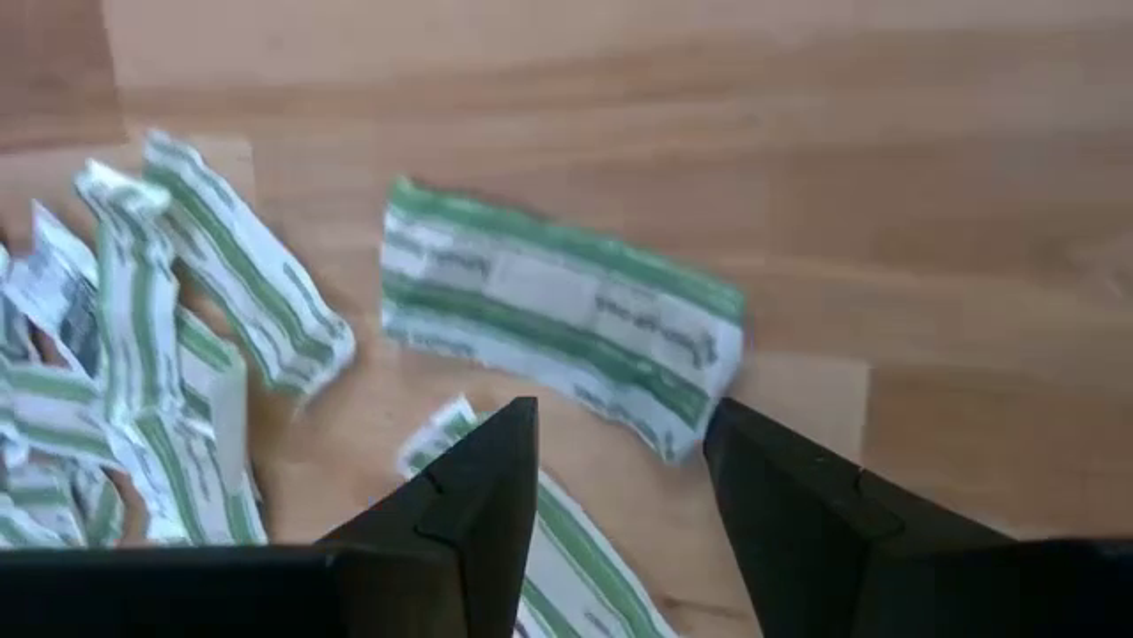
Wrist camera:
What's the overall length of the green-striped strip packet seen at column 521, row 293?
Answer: Best guess, 3.1 inches.
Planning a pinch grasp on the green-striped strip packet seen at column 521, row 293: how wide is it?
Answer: Something like 1.3 inches.
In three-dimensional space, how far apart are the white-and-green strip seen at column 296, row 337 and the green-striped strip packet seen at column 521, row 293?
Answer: I get 2.5 inches.
